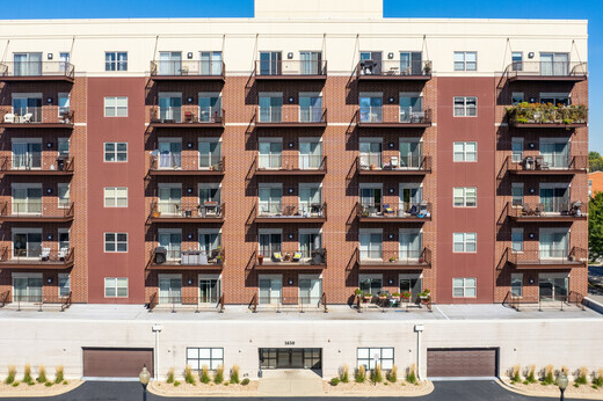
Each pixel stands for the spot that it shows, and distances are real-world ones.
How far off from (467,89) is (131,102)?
931 inches

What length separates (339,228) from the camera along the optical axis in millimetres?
30803

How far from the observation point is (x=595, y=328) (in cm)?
2758

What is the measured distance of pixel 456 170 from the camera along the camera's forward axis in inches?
1213

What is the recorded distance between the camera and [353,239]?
30891 mm

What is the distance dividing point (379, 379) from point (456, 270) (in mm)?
9763

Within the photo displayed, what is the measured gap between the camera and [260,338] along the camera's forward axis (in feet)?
88.7

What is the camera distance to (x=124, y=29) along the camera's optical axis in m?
29.5

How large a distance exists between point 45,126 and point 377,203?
23.6 m

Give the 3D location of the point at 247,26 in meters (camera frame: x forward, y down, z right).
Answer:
(29.50, -12.12, -3.75)

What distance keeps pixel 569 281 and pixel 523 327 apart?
7555 mm

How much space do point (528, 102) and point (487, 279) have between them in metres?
12.9

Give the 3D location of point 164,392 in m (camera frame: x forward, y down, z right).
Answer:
(25.51, 11.12, -7.99)

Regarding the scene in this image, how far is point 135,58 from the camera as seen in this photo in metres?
29.7

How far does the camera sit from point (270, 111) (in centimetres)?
3001

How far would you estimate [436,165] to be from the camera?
30628 millimetres

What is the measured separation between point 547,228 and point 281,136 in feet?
66.5

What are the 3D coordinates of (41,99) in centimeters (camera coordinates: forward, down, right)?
(3005, -721, -1849)
